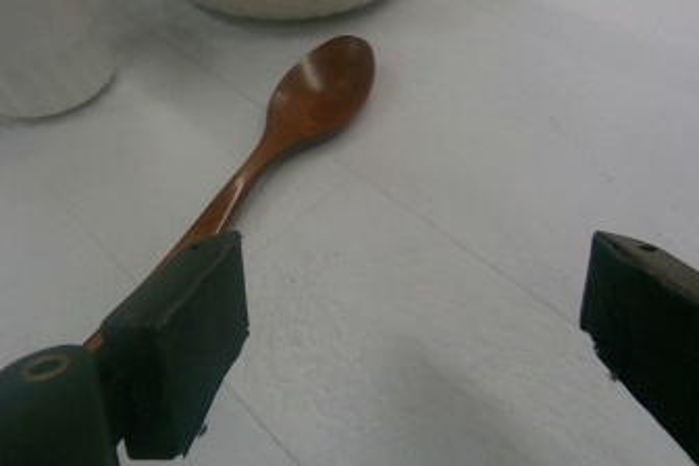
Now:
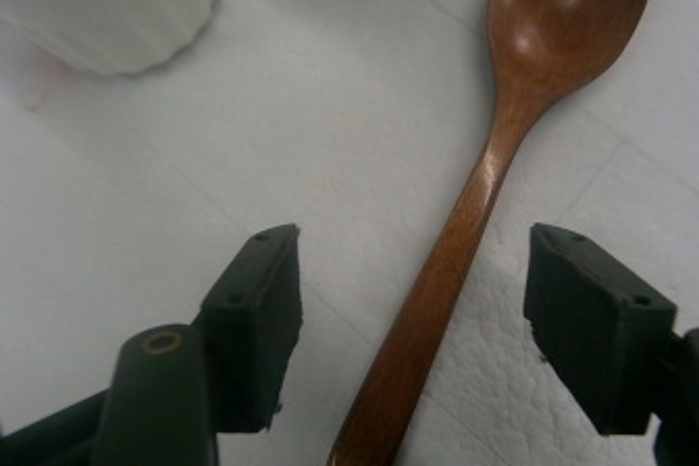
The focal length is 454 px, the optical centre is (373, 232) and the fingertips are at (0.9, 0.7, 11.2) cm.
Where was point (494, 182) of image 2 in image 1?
[242, 189]
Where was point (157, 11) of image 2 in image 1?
[53, 75]
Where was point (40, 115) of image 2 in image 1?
out of view
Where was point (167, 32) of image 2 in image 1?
[61, 93]
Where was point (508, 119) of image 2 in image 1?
[262, 147]
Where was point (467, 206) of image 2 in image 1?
[218, 206]
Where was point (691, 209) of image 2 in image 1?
[396, 212]
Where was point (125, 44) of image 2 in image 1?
[28, 92]
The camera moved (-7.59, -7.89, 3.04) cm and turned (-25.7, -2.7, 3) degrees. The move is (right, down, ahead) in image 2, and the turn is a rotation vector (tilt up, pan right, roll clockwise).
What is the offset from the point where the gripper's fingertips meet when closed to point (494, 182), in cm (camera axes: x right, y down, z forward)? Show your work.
In image 1: (242, 189)
Lens distortion: small
With the camera's turn undone = (242, 189) rotated by (25.7, 2.7, -3) degrees = (238, -31)
Shift in x = 238 - 494 = -256 px
Pixels from centre = 238 - 373 = -135 px
Depth = (focal length × move right - pixels from centre × move ahead) / shift = (454 × (-7.59) - (-135) × 3.04) / (-256) = (-3445.86 - (-410.4)) / (-256) = -3035.46 / (-256) = 11.9 cm
Right of the camera = (x - centre x) × depth / focal length = (494 - 373) × 11.9 / 454 = 3.2 cm
Down from the camera = (y - centre y) × depth / focal length = (182 - 232) × 11.9 / 454 = -1.3 cm
From the fingertips = (right, down, depth) - fingertips = (3.2, -1.3, 11.9) - (0.9, 0.7, 11.2) = (2.3, -2.0, 0.7) cm
Between the fingers? maybe
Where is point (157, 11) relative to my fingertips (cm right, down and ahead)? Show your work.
In image 1: (53, 75)
Lens distortion: small
With the camera's turn undone = (53, 75) rotated by (25.7, 2.7, -3) degrees = (-23, -180)
Shift in y = -180 - 11 = -191 px
Pixels from centre = -180 - 232 = -412 px
Depth = (focal length × move down - pixels from centre × move ahead) / shift = (454 × (-7.89) - (-412) × 3.04) / (-191) = (-3582.06 - (-1252.48)) / (-191) = -2329.58 / (-191) = 12.2 cm
Right of the camera = (x - centre x) × depth / focal length = (157 - 373) × 12.2 / 454 = -5.8 cm
Down from the camera = (y - centre y) × depth / focal length = (11 - 232) × 12.2 / 454 = -5.9 cm
From the fingertips = (right, down, depth) - fingertips = (-5.8, -5.9, 12.2) - (0.9, 0.7, 11.2) = (-6.7, -6.6, 1.0) cm
Between the fingers? no
